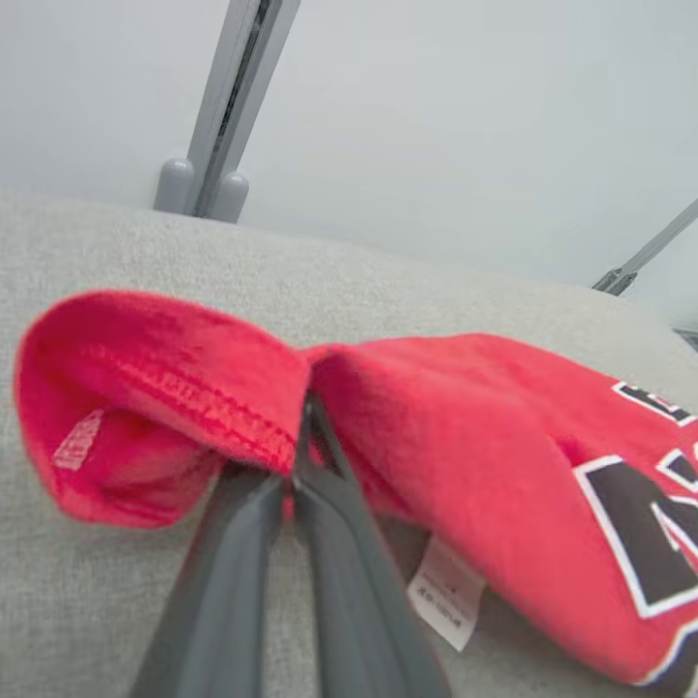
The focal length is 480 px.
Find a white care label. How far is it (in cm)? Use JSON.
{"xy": [445, 587], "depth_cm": 16.5}
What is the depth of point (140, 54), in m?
0.47
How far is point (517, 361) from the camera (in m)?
0.20
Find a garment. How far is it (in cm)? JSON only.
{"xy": [634, 531], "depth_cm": 13.6}
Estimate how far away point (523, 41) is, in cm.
57.9
